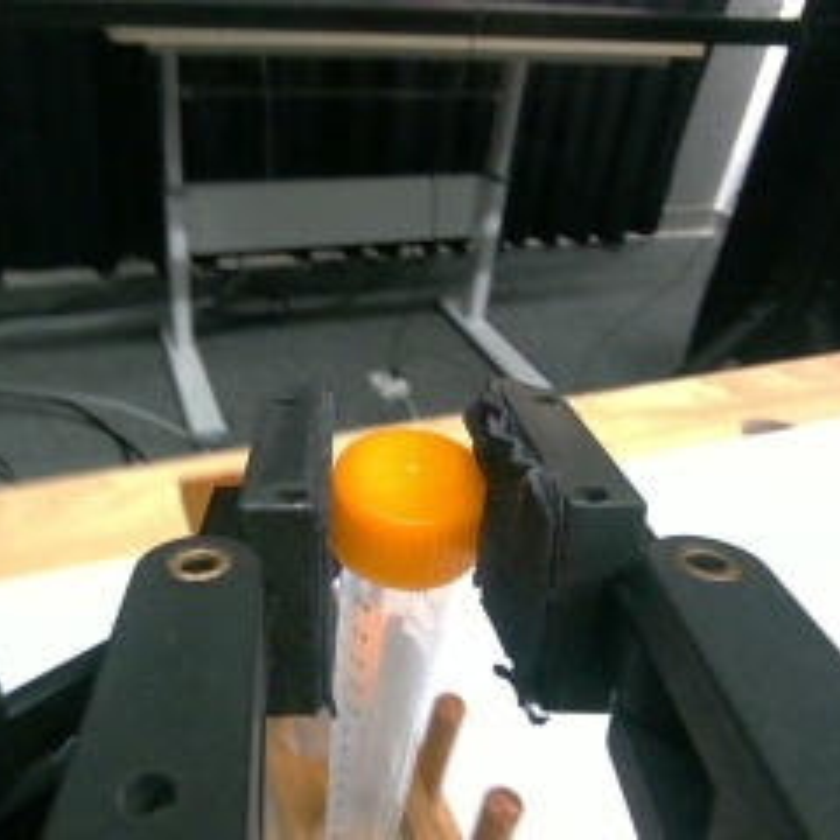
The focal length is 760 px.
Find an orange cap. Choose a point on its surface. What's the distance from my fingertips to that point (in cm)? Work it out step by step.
Where the fingertips would meet: at (400, 471), depth ≈ 11.4 cm
Orange cap: at (404, 481), depth ≈ 9.1 cm
Ahead = object depth − fingertip depth = 9.1 − 11.4 = -2.3 cm
Right of the fingertips ≈ -0.1 cm
Down from the fingertips ≈ 0.0 cm
Total distance = √(ahead² + right² + down²) = √((-2.3)² + (-0.1)² + 0.0²) = 2.3 cm
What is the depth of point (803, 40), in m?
1.210
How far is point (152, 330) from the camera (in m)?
1.880
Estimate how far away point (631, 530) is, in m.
0.074
